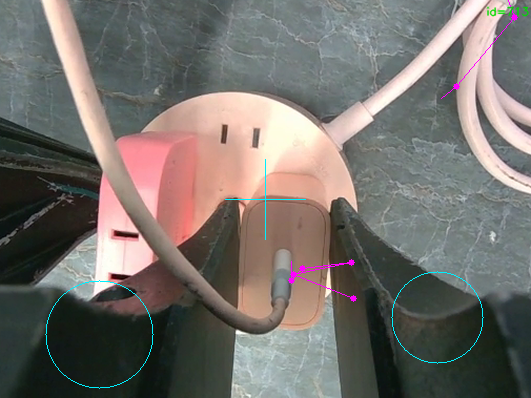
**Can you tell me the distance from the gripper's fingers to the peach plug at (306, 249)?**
1.8 cm

